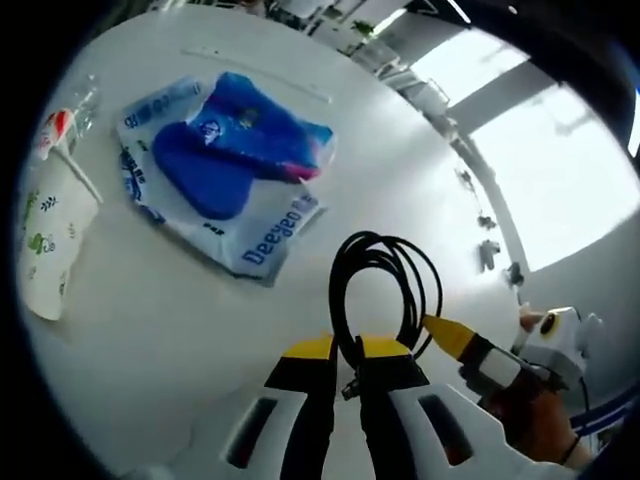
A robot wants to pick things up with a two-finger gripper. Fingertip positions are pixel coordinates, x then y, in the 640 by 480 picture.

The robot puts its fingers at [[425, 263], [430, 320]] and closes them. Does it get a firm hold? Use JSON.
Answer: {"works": false, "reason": "slips"}

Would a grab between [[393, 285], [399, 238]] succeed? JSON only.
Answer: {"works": true}

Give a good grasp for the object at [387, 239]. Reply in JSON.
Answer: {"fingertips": [[383, 234], [385, 308]]}

